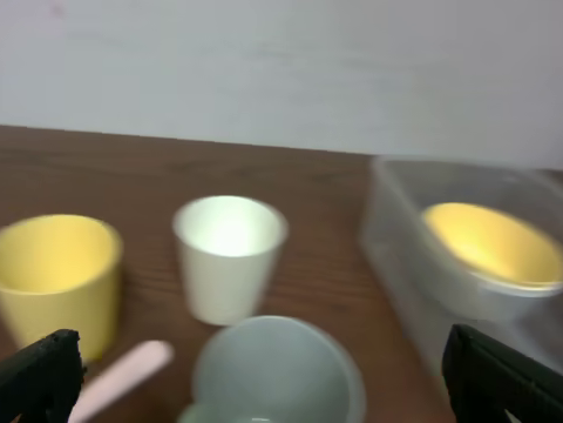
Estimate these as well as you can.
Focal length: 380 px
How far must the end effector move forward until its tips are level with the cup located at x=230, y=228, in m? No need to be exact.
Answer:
Approximately 0.21 metres
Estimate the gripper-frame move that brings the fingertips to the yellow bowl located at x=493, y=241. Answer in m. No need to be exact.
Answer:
Right by 0.24 metres, down by 0.12 metres, forward by 0.26 metres
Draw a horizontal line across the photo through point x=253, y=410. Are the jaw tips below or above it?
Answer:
Above
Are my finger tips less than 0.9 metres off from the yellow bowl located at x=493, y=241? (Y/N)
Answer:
Y
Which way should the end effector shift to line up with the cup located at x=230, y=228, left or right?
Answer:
Left
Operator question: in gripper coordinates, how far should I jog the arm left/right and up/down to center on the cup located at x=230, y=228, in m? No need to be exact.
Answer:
Left by 0.02 metres, down by 0.08 metres
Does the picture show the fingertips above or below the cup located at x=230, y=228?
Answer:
Below
